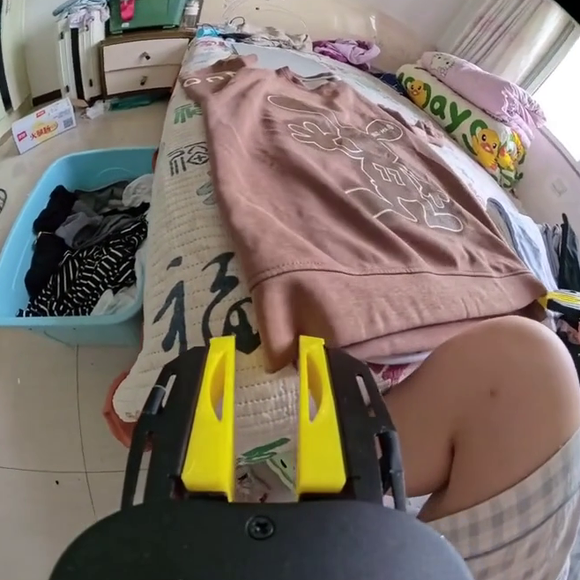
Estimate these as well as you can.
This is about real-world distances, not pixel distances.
How far from the spot at <452, 223> is the spot at <55, 301>? A rough figure will do. Tell me briefly.
That's roughly 807 millimeters.
From where this photo was taken, how far away is the spot at <54, 257>? A rough figure will do. Tell me briefly.
Looks like 410 millimeters.
dist the spot at <54, 257> to the spot at <237, 293>? A rough figure will do. Tell me briefly.
approx 556 millimeters
